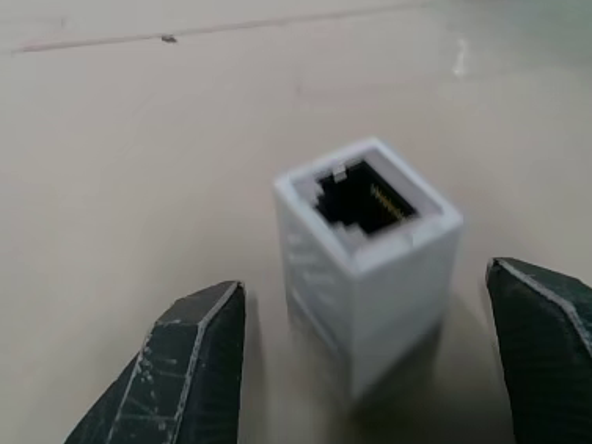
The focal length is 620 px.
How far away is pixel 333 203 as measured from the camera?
91 mm

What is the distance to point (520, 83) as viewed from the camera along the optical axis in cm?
15.9

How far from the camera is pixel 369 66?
0.17 meters

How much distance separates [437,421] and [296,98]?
3.70 inches

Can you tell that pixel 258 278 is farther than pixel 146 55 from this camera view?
No

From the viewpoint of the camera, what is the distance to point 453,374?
0.322 ft

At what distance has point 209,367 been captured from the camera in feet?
0.25

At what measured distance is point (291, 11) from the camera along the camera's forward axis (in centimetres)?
19.6

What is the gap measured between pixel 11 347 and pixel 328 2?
14.3 centimetres

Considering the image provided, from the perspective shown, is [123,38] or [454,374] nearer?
[454,374]

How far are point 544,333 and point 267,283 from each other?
0.05m

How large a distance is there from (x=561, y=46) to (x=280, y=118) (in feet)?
0.27

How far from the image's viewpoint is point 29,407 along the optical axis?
97 mm

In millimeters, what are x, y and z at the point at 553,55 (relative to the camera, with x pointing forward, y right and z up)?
(168, 70, 45)

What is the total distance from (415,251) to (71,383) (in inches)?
2.33

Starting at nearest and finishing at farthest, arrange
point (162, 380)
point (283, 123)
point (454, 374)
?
point (162, 380) → point (454, 374) → point (283, 123)

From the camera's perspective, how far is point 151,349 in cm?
7.6

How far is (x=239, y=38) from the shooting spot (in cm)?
18.6

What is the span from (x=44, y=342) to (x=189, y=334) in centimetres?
3.9

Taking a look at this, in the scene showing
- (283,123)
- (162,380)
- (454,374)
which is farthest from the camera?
(283,123)

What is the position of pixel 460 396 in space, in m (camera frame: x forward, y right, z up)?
(0.095, 0.026, -0.027)

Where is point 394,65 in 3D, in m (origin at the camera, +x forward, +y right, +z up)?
(0.169, 0.027, 0.042)

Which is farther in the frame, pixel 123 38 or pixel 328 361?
pixel 123 38
